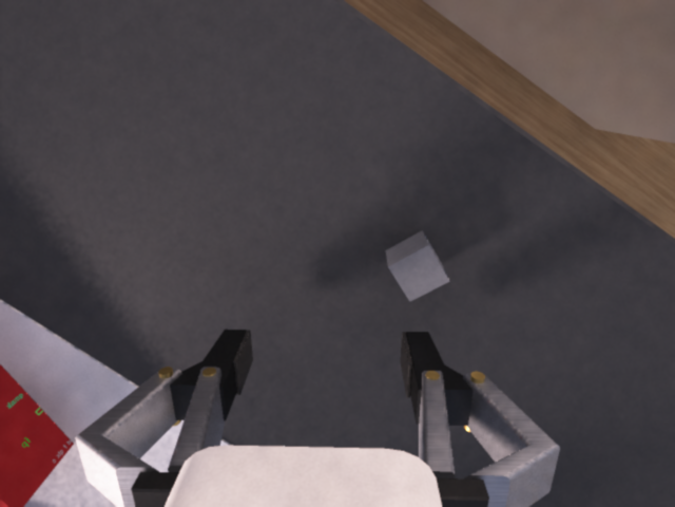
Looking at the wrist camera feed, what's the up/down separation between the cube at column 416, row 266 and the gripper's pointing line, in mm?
Up: 35 mm

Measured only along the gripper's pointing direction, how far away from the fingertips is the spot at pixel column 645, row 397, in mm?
19 mm

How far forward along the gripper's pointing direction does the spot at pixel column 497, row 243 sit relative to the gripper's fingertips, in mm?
20 mm

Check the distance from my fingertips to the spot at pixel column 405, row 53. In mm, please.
118 mm

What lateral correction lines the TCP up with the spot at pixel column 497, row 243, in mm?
Right: 72 mm

